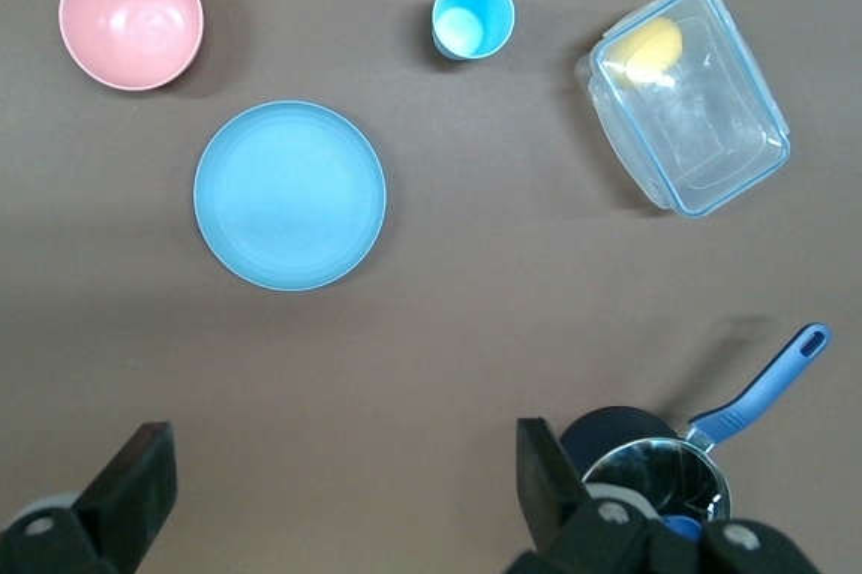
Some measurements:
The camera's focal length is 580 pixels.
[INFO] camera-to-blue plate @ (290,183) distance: 626 millimeters
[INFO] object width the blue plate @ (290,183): 202 millimeters
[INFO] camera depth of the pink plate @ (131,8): 584 millimeters
